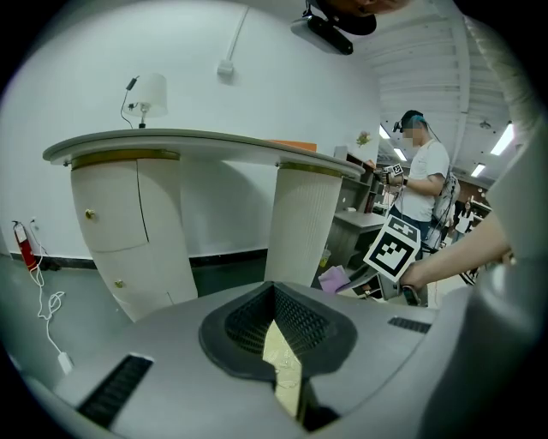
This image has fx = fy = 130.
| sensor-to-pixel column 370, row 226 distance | 944 millimeters. |
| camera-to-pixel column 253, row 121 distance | 701 millimeters. |
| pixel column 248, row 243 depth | 996 millimeters. |
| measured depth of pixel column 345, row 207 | 1385 millimeters. |
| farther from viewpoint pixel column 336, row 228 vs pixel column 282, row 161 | Pixel column 336, row 228. |
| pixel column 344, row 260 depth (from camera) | 1022 millimeters. |
